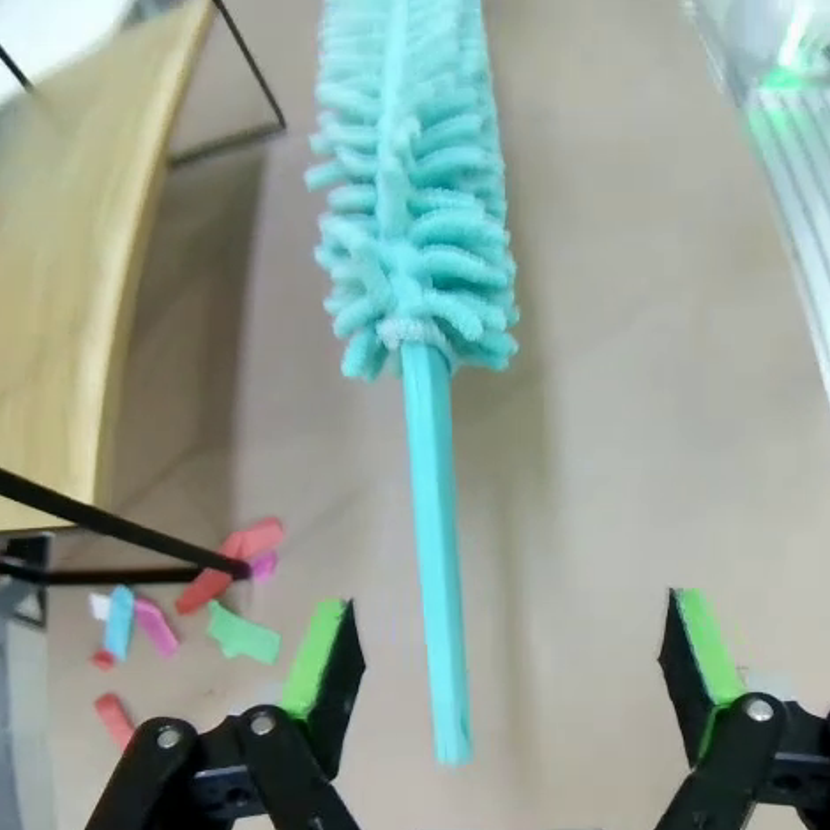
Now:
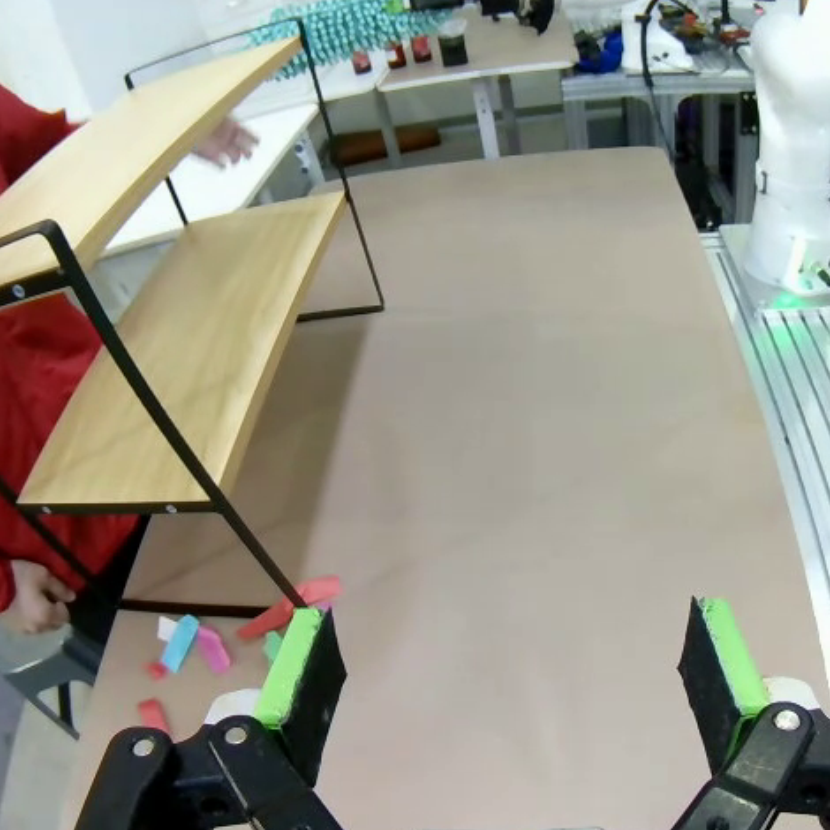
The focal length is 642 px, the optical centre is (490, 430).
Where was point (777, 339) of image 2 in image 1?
[776, 124]
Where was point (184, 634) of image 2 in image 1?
[121, 612]
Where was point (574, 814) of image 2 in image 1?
[593, 793]
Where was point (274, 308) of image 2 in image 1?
[123, 198]
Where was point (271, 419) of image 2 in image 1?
[165, 305]
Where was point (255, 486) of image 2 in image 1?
[160, 402]
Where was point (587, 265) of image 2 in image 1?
[542, 47]
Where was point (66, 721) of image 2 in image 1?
hidden
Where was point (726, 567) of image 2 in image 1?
[755, 473]
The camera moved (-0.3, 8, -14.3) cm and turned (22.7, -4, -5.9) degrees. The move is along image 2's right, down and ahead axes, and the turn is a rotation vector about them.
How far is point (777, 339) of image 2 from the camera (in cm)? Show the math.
Same point in image 1: (776, 124)
Lens distortion: too large to triangulate
Depth by eye ~ 82.3 cm
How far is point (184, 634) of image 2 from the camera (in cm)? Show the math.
Same point in image 1: (121, 612)
Lens distortion: too large to triangulate
Depth by eye ~ 48.6 cm
